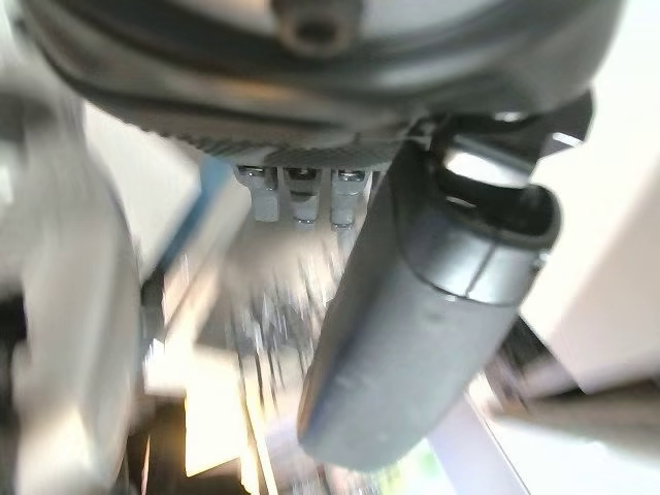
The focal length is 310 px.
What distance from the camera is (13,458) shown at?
201 millimetres

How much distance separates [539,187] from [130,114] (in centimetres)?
7.9

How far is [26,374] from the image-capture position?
0.216 meters

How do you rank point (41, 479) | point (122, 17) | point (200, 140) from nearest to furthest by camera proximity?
point (122, 17) → point (200, 140) → point (41, 479)

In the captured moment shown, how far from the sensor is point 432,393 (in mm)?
69

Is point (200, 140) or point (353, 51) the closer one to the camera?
point (353, 51)

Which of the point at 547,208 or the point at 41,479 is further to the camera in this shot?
the point at 41,479

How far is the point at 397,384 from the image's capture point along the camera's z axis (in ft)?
0.226

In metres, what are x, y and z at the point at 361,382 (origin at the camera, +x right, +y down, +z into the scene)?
(0.004, 0.027, 0.072)

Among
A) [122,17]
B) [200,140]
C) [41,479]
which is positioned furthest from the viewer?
[41,479]

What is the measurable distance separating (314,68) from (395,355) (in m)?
0.056

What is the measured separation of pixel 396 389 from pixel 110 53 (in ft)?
0.263

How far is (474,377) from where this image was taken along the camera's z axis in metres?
0.069

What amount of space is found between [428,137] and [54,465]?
0.316 m

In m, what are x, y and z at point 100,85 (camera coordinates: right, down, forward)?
(-0.042, -0.030, 0.054)

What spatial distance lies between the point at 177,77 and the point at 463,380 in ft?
0.262

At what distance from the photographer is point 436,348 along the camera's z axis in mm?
61

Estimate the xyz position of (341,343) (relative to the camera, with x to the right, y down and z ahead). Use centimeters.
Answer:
(-0.1, 1.9, 7.2)

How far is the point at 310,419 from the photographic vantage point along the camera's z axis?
91 millimetres

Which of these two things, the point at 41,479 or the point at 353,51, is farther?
the point at 41,479

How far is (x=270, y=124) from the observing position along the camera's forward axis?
65mm

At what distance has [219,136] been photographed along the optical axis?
0.224 feet
